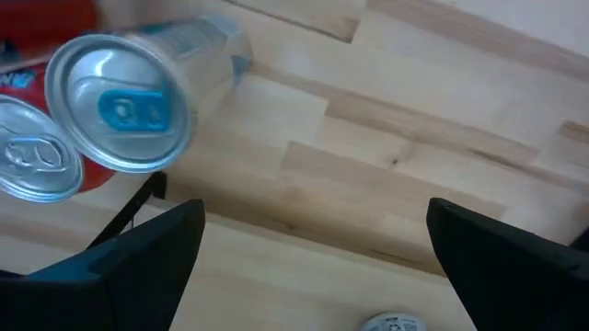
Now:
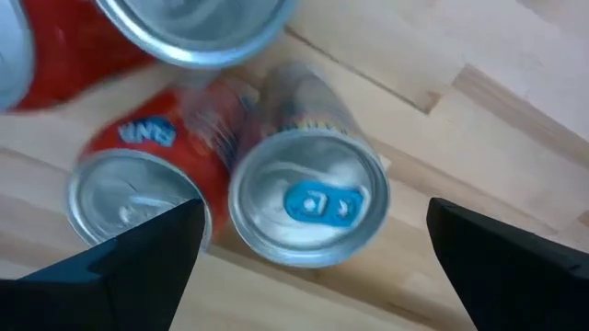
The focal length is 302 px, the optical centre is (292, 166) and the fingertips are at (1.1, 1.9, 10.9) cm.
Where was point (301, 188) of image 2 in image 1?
[108, 98]
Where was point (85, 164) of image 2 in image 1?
out of view
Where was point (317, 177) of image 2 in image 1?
[119, 87]
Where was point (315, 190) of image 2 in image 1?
[121, 98]
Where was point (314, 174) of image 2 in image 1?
[116, 84]
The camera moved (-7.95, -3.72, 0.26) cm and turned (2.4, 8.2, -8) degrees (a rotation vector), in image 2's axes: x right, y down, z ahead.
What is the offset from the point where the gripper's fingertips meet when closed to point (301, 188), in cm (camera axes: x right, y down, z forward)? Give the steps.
Same point in image 1: (108, 98)
Lens distortion: small
With the camera's turn undone = (108, 98) rotated by (-2.4, -8.2, 8) degrees = (57, 75)
Parallax in x = 57 − 301 = -244 px
Pixels from centre = 57 − 292 = -235 px
Depth = (focal length × move right − pixels from centre × move ahead) / parallax = (302 × (-7.95) − (-235) × 0.26) / (-244) = (-2400.9 − (-61.1)) / (-244) = -2339.8 / (-244) = 9.6 cm
Right of the camera = (x − centre x) × depth / focal length = (301 − 292) × 9.6 / 302 = 0.3 cm
Down from the camera = (y − centre y) × depth / focal length = (188 − 166) × 9.6 / 302 = 0.7 cm
Offset = (right, down, depth) − fingertips = (0.3, 0.7, 9.6) − (1.1, 1.9, 10.9) = (-0.8, -1.2, -1.3) cm
Is that point where the fingertips would close? maybe
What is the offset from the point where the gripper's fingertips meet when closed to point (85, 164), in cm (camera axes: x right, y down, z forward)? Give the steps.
Same point in image 1: out of view, so can't triangulate
Depth ≈ 10.2 cm
Right of the camera = (x − centre x) × depth / focal length = (85 − 292) × 10.2 / 302 = -7.0 cm
Down from the camera = (y − centre y) × depth / focal length = (164 − 166) × 10.2 / 302 = -0.1 cm
Offset = (right, down, depth) − fingertips = (-7.0, -0.1, 10.2) − (1.1, 1.9, 10.9) = (-8.1, -2.0, -0.7) cm
Is that point where the fingertips would close? no
